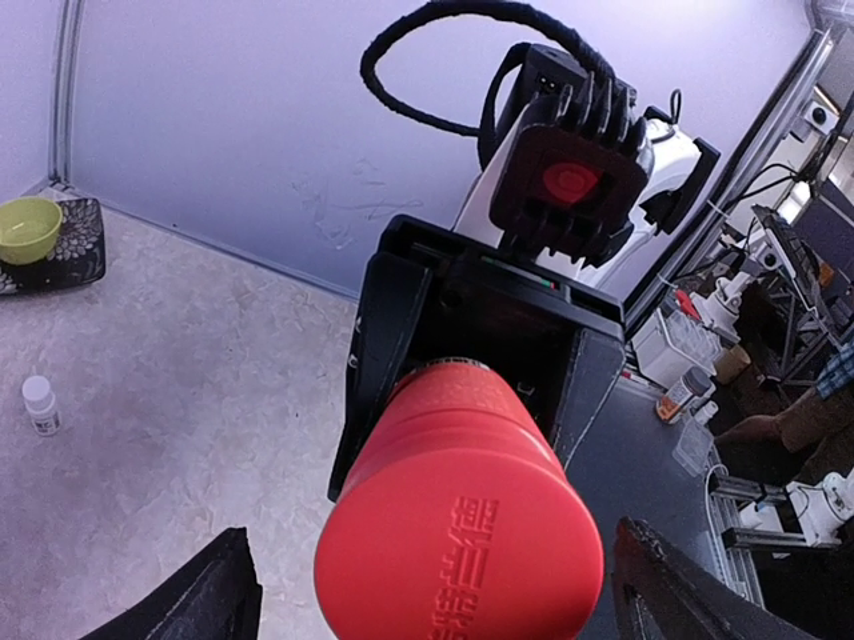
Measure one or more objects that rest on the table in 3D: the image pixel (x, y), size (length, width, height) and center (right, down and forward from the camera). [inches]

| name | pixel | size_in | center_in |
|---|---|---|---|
| small white bottle | [39, 396] | [1.3, 1.1, 2.3] | [-14.2, 3.3, 13.2] |

